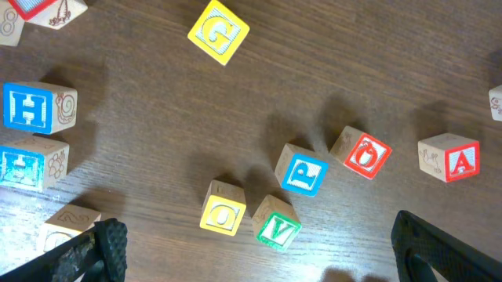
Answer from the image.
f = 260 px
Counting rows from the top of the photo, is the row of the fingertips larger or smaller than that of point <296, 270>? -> Smaller
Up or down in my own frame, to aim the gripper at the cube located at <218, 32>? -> Up
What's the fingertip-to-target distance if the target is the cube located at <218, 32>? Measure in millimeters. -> Around 130 millimeters
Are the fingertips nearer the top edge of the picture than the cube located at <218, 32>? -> No
